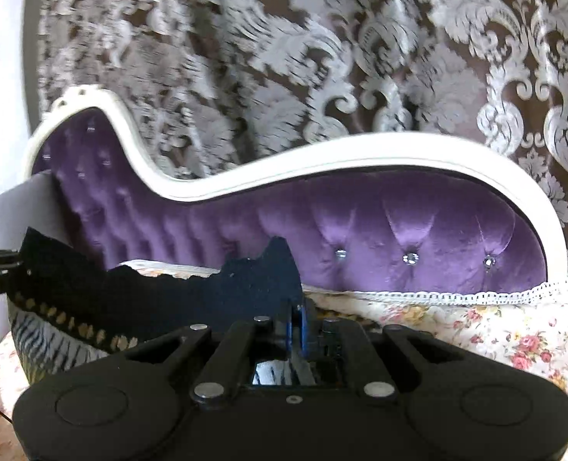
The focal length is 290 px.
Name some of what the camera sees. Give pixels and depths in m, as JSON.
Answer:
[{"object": "floral bedspread", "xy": [524, 334], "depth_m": 0.208}]

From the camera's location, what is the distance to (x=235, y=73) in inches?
18.17

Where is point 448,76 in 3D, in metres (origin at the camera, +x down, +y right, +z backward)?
(-0.178, 0.184, -0.254)

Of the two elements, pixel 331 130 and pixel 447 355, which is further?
pixel 331 130

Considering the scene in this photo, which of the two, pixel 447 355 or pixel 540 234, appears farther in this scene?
pixel 540 234

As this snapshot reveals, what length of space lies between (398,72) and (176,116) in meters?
0.432

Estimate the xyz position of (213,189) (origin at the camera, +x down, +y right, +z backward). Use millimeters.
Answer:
(-76, -129, -508)

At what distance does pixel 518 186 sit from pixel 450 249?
0.385ft

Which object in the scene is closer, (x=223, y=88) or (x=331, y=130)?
(x=331, y=130)

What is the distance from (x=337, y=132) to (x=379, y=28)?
0.158 meters

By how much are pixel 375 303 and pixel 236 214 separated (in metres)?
0.256

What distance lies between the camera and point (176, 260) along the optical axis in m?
0.585

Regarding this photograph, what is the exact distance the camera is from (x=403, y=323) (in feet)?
0.941

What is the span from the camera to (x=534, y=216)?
0.245 metres

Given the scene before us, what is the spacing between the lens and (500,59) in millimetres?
207

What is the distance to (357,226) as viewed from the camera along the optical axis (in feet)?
1.129

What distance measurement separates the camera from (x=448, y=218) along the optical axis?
28.5cm

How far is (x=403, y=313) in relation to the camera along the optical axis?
0.966 ft
